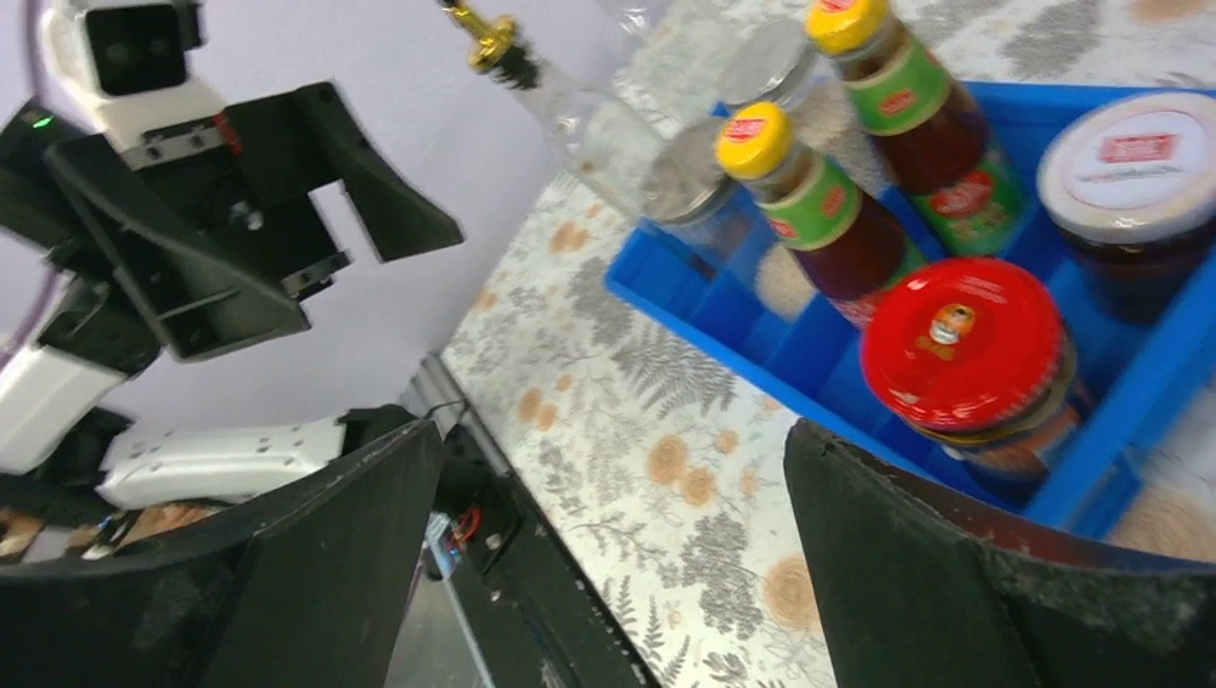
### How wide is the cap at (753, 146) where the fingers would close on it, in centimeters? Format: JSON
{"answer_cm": 3.2}

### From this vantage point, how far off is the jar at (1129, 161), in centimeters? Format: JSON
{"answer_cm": 24.0}

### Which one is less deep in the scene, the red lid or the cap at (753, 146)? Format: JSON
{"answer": "red lid"}

